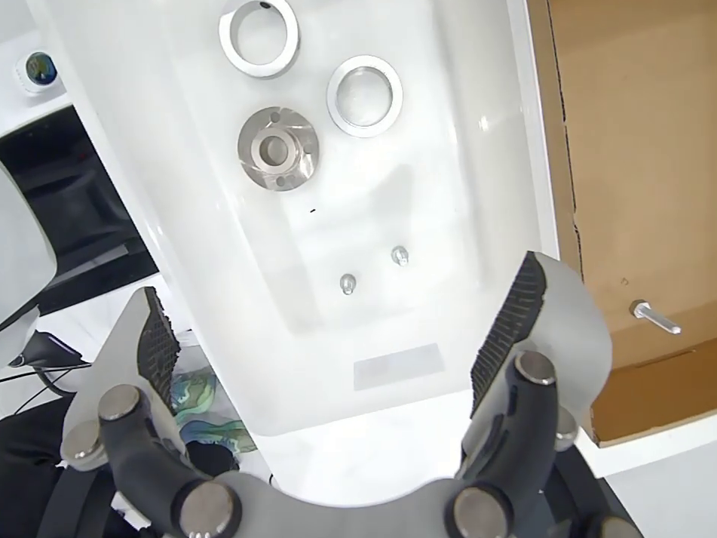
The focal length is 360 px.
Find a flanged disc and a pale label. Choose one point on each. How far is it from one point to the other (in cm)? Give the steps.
Flanged disc: pixel (278, 149), depth: about 23.9 cm
Pale label: pixel (397, 365), depth: about 24.2 cm
Gap in the image plane: about 16.4 cm
Depth gap = 24.2 - 23.9 = 0.3 cm
Straight-line distance = sqrt(gap in the image plane^2 + depth gap^2) = sqrt(16.4^2 + 0.3^2) = 16.4 cm
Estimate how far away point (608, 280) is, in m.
0.28
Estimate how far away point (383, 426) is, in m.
0.35
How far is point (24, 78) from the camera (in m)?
0.53
